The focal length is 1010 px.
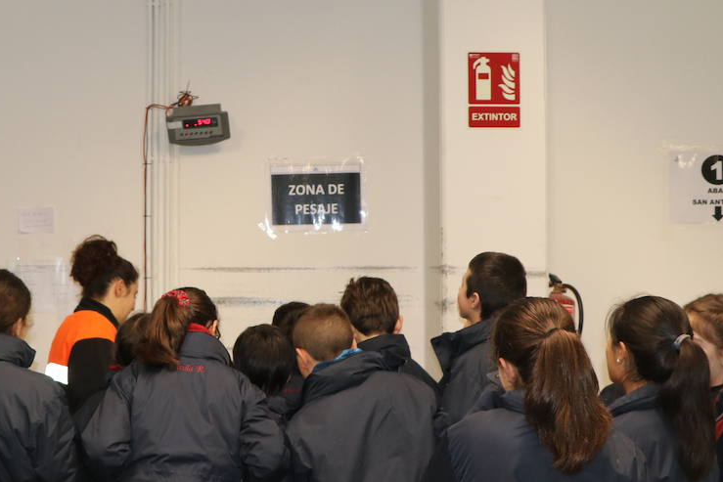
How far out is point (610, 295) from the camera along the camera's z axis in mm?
4599

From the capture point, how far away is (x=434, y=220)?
4268 mm

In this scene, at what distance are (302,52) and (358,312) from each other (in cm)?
170

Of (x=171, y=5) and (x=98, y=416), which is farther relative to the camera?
(x=171, y=5)

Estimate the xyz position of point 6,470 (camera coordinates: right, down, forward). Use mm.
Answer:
(-956, 621, 2632)

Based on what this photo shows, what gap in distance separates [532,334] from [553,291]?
2172mm

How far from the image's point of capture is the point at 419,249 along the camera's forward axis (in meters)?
4.49

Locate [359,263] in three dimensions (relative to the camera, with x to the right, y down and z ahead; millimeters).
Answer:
(-12, 100, 4477)

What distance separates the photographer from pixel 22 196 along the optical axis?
437 cm

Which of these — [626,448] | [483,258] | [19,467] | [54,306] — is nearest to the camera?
[626,448]

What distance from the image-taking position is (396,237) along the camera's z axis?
4.49 m

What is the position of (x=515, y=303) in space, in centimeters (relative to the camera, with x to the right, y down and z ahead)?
(32, 13, 217)

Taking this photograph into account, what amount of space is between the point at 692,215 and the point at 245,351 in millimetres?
2414

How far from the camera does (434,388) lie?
316cm

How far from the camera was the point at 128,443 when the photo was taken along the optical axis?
269cm

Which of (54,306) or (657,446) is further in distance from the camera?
(54,306)

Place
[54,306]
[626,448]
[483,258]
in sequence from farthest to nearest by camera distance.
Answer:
[54,306]
[483,258]
[626,448]

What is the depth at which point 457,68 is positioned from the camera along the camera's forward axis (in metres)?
4.14

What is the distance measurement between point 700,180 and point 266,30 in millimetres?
2040

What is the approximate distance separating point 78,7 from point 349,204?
1.51 metres

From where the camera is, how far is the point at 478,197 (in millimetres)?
4116

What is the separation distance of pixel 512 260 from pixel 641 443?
1.13m

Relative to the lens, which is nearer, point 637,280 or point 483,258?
point 483,258
